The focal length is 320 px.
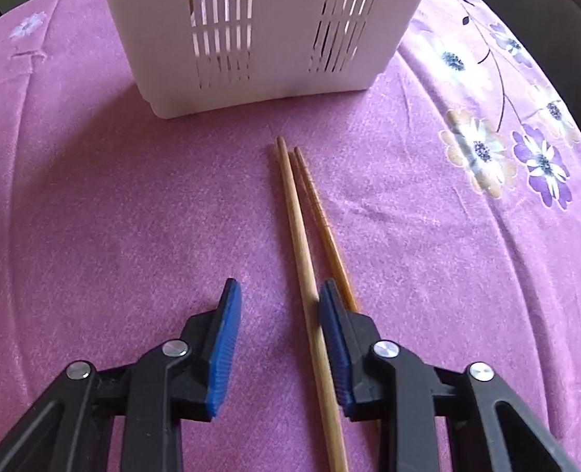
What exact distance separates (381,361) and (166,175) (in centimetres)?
12.4

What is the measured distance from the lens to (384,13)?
0.115 meters

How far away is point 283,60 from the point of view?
134mm

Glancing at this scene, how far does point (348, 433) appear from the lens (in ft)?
0.396

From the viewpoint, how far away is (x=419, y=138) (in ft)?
0.559

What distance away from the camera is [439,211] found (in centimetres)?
15.8

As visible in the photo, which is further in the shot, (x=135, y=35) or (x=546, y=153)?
(x=546, y=153)

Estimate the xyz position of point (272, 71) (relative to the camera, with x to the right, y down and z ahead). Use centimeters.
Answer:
(-0.8, -7.9, 13.9)

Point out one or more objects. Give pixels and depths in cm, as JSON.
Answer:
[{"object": "purple flowered tablecloth", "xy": [73, 207], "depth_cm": 13.3}]

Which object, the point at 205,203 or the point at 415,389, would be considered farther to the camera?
the point at 205,203

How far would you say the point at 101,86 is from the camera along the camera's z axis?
6.13 inches

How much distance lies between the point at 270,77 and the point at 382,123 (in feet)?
0.227

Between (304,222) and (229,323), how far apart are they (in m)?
0.064

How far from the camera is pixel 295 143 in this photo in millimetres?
158

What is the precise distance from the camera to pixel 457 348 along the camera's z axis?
0.452ft

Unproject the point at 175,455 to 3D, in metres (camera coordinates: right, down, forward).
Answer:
(-0.023, 0.045, 0.051)

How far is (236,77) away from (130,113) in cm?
6.6

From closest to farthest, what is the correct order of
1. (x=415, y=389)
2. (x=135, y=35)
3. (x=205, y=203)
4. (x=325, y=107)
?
(x=415, y=389) < (x=135, y=35) < (x=205, y=203) < (x=325, y=107)
